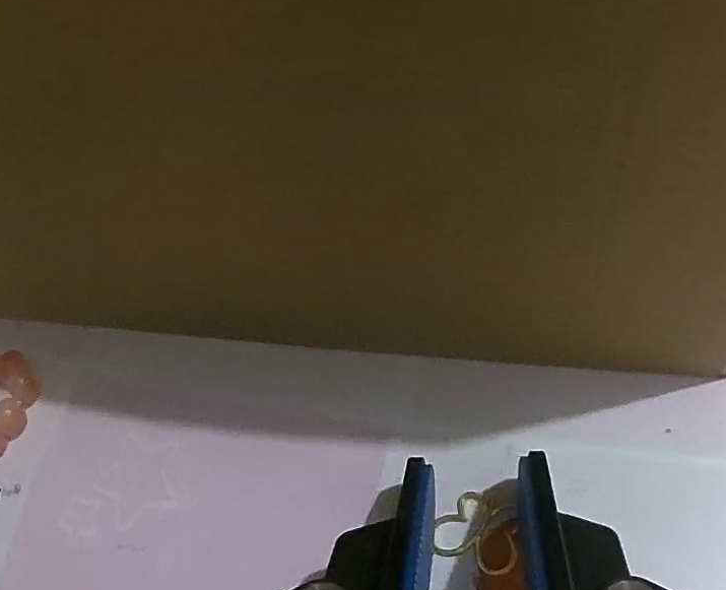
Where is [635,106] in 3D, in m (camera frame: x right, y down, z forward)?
(0.039, -0.029, 0.084)

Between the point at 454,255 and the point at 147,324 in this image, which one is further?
the point at 147,324

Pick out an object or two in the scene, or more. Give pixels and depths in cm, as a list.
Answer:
- gold earring [467,516]: 12.2 cm

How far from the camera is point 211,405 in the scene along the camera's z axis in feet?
0.51

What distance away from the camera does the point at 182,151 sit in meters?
0.12

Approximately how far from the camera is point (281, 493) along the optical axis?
0.444 feet

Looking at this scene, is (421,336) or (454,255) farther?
(421,336)

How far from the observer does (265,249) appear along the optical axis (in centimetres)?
13.5

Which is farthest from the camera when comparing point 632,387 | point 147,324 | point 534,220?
point 147,324

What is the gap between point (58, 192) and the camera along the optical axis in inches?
5.46

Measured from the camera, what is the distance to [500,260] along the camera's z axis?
12.0cm

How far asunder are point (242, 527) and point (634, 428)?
0.09m

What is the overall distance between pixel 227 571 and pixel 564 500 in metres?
0.07

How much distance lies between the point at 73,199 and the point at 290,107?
6.7 centimetres

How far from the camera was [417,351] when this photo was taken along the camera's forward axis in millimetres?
149

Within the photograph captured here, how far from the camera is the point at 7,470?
155 mm

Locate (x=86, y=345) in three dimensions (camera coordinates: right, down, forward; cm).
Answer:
(-8.5, 1.4, 17.8)

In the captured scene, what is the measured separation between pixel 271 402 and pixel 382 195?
63 mm
